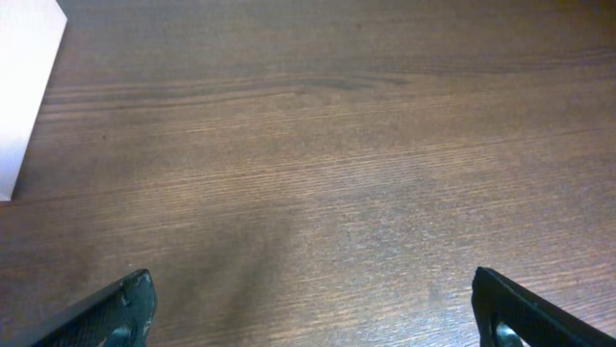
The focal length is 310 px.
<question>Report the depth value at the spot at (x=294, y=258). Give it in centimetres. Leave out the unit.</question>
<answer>20.2</answer>
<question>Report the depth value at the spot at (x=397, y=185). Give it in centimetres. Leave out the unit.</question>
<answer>23.5</answer>
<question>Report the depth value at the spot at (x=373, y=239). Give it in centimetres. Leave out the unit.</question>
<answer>21.3</answer>
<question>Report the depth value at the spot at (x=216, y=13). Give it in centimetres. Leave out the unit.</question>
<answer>31.6</answer>
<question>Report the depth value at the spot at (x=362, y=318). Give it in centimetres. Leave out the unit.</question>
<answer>18.8</answer>
